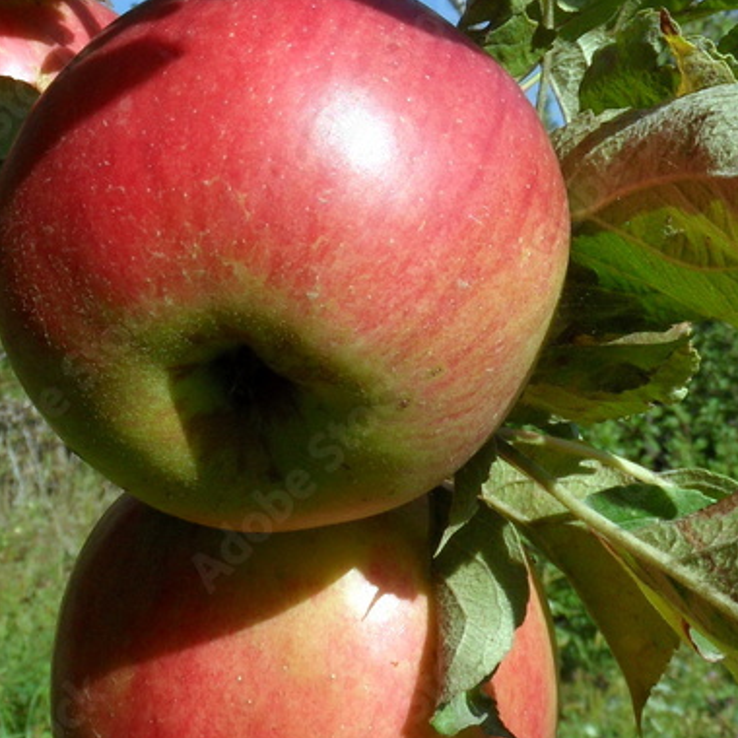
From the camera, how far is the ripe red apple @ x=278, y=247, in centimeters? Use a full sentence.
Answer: The ripe red apple @ x=278, y=247 lies at roughly 20.1 cm from the camera.
